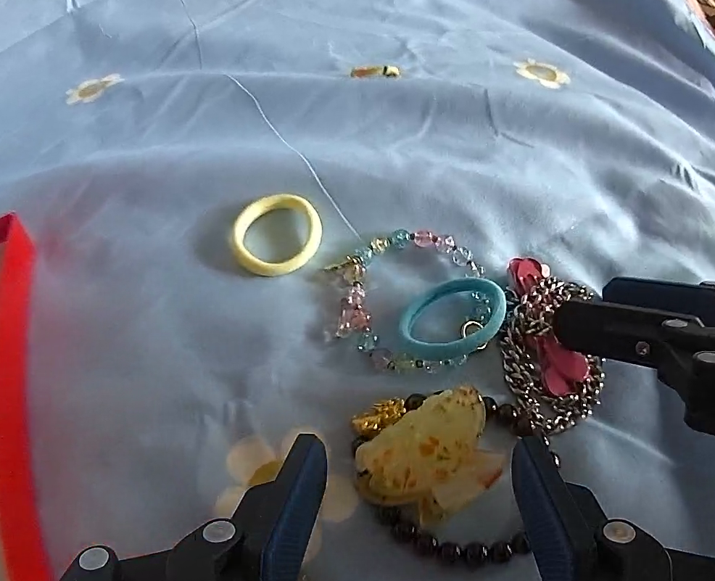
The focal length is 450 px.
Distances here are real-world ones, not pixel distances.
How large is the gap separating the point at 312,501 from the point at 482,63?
31.5cm

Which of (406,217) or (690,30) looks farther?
(690,30)

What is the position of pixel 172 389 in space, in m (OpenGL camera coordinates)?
(-0.067, -0.034, -0.149)

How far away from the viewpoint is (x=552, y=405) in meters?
0.143

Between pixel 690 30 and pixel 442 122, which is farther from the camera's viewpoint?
pixel 690 30

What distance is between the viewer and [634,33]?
0.379 meters

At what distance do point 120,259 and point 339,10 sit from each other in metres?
0.279

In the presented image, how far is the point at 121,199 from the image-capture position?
0.196m

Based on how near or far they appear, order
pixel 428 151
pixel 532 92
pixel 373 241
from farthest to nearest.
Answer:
pixel 532 92 > pixel 428 151 > pixel 373 241

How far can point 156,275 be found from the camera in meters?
0.177

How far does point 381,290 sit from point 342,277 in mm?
16

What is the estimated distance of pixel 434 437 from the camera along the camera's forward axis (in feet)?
0.384

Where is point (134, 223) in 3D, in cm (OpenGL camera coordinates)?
(-10.6, 3.3, -19.2)

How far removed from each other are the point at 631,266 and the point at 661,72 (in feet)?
1.125

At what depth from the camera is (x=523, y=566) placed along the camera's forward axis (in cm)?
10.9

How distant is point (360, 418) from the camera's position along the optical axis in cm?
14.1

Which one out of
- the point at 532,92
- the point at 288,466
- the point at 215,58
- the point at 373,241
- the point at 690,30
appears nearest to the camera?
the point at 288,466

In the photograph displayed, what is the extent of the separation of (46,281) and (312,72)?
19.5cm

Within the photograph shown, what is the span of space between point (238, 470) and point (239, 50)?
0.918ft

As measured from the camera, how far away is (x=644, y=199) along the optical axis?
0.210 m

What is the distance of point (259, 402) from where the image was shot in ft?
0.485

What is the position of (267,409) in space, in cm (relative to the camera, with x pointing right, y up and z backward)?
(-3.1, -4.0, -14.7)

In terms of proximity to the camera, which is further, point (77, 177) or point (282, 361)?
point (77, 177)
